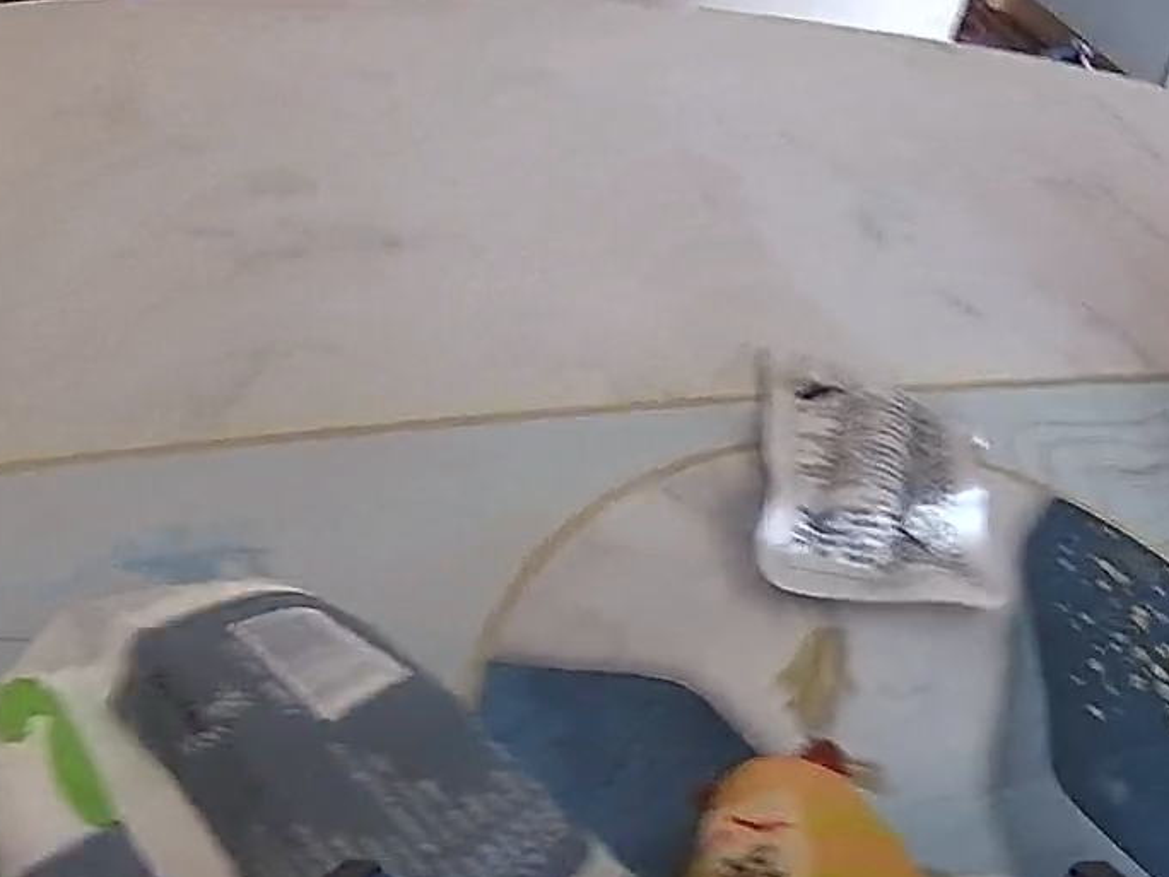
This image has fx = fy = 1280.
the silver packet measured width: 6.3 cm.
the silver packet depth estimate: 34.3 cm.
